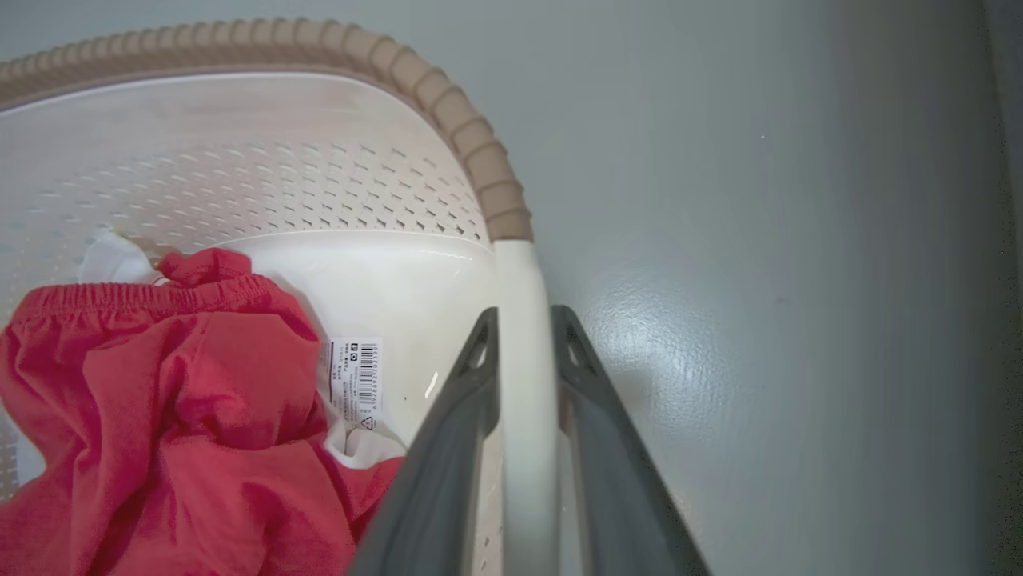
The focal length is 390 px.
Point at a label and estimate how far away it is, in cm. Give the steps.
Pixel: (349, 357)
Opposite edges: (329, 384), (381, 383)
Size in pixels = √((381 − 329)² + (384 − 383)²) = 52 px
Actual size ≈ 3.0 cm
Depth = focal length × actual size / size in pixels = 390 × 3.0 / 52 = 22.5 cm
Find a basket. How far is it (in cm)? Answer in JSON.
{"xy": [275, 141], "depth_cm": 16.0}
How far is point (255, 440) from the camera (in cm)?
17.1
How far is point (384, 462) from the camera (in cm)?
19.8
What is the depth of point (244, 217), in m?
0.21
